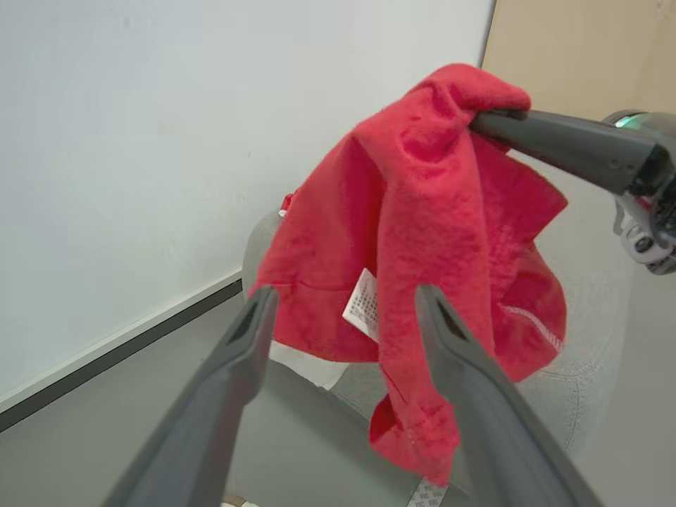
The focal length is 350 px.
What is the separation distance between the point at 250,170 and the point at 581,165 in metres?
0.74

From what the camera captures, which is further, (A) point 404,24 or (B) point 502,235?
(A) point 404,24

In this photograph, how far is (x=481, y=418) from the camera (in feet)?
0.22

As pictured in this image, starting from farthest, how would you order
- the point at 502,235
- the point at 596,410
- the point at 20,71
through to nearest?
the point at 20,71 → the point at 596,410 → the point at 502,235

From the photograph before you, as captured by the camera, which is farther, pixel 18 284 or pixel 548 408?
pixel 18 284

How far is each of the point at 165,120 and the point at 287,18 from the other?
1.147 feet

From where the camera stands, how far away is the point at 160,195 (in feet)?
2.20

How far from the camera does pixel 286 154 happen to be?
882mm

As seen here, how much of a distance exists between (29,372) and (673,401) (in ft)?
4.25

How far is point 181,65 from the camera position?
61.3 cm

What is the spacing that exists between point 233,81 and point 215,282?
460 millimetres

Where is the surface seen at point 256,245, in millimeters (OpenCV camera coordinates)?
(-136, -13, 577)

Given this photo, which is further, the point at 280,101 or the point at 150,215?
the point at 280,101

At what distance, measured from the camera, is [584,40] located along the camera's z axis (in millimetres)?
1237

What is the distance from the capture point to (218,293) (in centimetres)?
86.9

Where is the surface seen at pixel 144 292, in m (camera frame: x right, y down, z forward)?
(-0.407, 0.082, 0.712)

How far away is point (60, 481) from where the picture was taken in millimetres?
522

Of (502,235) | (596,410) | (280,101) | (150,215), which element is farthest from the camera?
(280,101)

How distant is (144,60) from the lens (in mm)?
565

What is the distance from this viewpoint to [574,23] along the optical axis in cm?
123.1

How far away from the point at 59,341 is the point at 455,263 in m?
0.75

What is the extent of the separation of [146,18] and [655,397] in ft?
4.01

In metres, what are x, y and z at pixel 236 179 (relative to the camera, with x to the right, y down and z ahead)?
(-0.231, -0.169, 0.794)
